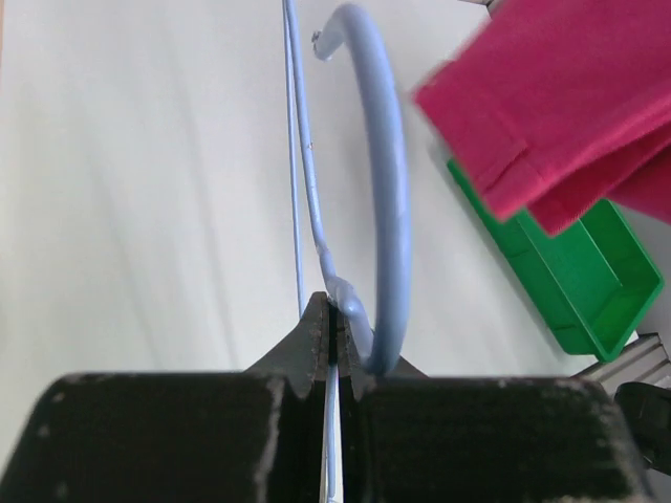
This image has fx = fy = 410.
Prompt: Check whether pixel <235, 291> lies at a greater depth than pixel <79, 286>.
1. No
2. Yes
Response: 2

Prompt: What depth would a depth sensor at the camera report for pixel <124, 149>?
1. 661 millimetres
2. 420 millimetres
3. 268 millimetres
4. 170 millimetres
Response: 2

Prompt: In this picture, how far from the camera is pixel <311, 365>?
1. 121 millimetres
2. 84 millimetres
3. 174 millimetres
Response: 2

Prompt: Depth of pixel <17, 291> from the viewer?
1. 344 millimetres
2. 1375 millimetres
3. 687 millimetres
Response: 1

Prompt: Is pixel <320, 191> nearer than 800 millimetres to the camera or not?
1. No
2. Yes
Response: 2

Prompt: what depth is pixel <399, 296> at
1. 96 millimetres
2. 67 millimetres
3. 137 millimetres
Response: 2

